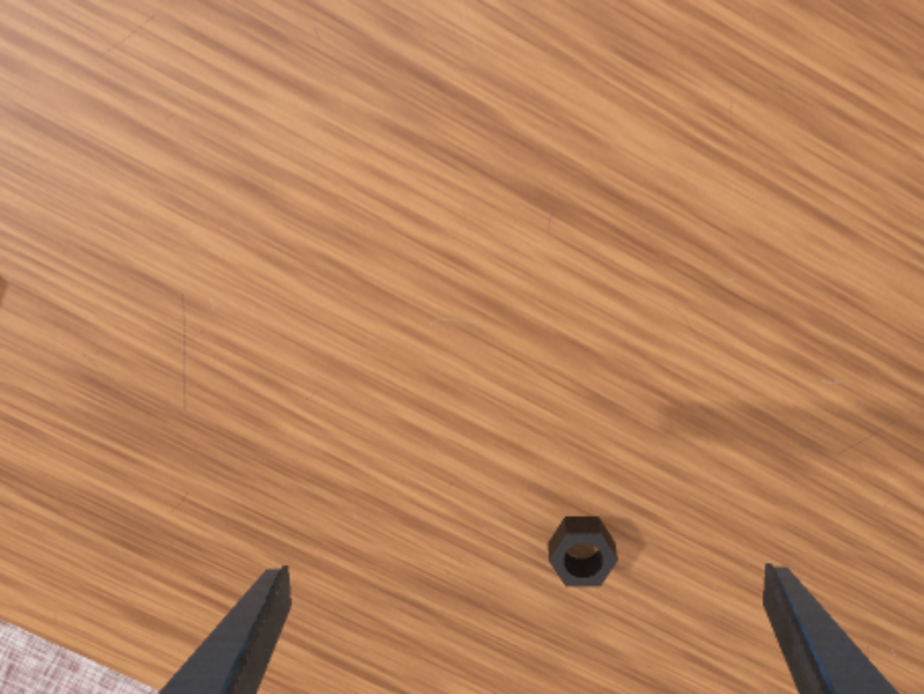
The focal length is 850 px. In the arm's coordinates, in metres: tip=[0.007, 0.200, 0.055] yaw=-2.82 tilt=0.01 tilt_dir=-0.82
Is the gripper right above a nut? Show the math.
Nut: at (588, 566)
Spot straight below the gripper: (527, 398)
Error right in the image ≈ 0.016 m
Error up in the image ≈ -0.047 m
Image right, in the arm's axes = (cos(yaw), sin(yaw)) = (cos(-2.82), sin(-2.82)) = (-0.949, -0.316)
Image up, in the arm's axes = (-sin(yaw), cos(yaw)) = (0.316, -0.949)
Move = error right · image right + error up · image up = 0.016 · (-0.949, -0.316) + (-0.047) · (0.316, -0.949) = (-0.030, 0.040) m
Goal = tip + move = (0.007, 0.200) + (-0.030, 0.040) = (-0.023, 0.240) m
Distance to move = √((-0.030)² + 0.040²) = 0.050 m
Lined up (within 0.02 m)? 0.050 ≥ 0.02, so no
